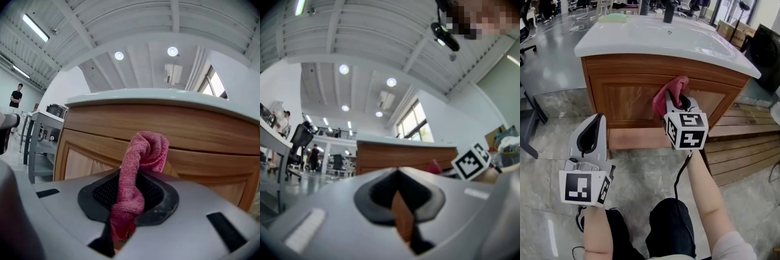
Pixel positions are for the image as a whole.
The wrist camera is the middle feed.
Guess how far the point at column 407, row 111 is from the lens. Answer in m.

~5.60 meters.

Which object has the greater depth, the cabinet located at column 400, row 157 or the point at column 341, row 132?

The point at column 341, row 132.

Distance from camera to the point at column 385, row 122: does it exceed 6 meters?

Yes.

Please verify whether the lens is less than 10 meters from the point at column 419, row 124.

Yes.

